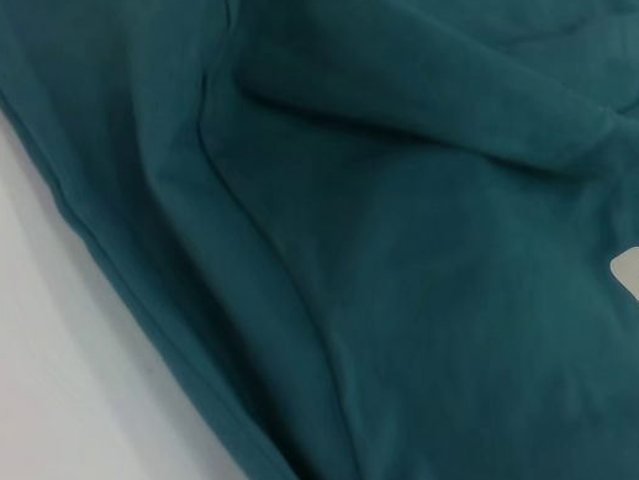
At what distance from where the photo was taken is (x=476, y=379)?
24.5cm

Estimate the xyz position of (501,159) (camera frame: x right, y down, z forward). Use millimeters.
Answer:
(74, -33, 311)

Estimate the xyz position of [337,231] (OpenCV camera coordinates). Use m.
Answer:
(0.006, -0.003, 0.259)

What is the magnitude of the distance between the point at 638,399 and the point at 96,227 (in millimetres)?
191

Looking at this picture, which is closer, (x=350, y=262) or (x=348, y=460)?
(x=348, y=460)

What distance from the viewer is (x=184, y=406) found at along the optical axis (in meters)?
0.208

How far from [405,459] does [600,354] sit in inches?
3.64

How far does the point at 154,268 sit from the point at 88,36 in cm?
9.6

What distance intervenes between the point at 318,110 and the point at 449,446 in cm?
12.9

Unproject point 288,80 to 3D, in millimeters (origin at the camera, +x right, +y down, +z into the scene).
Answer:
(-11, -57, 272)

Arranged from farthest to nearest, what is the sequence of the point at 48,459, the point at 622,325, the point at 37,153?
the point at 622,325, the point at 37,153, the point at 48,459

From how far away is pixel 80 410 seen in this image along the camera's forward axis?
0.198 m

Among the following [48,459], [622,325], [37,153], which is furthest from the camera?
[622,325]

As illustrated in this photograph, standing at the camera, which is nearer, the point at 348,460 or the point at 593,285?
the point at 348,460

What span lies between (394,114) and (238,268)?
0.091m

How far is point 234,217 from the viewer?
0.248 metres

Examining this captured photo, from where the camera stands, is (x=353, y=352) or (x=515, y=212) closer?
(x=353, y=352)

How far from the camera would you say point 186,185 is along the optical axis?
0.812 feet

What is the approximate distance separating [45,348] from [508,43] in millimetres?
257

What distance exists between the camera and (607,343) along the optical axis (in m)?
0.274

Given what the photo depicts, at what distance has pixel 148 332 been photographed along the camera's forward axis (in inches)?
8.41

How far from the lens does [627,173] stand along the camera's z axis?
33.4 cm

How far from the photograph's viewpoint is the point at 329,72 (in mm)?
269
